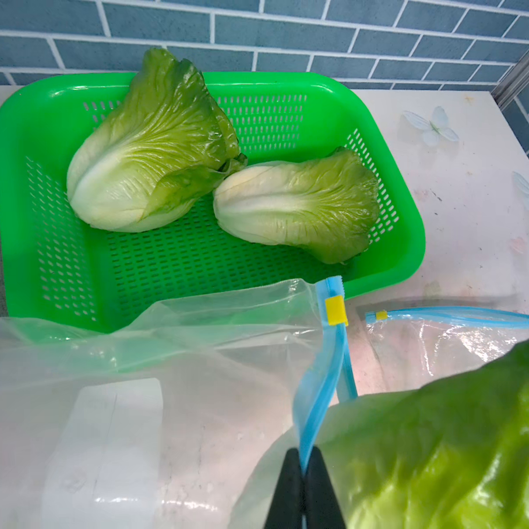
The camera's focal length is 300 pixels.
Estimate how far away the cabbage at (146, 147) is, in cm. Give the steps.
Real size ≈ 16.3 cm
Edges: (72, 207), (211, 96)
Size in the image = sqrt((211 - 72)^2 + (207 - 96)^2) = 178 px
Distance from the camera = focal length * real size / size in the image = 300 * 16.3 / 178 = 27.5 cm
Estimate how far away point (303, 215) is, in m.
0.304
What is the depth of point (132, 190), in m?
0.275
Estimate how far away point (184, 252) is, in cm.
34.4
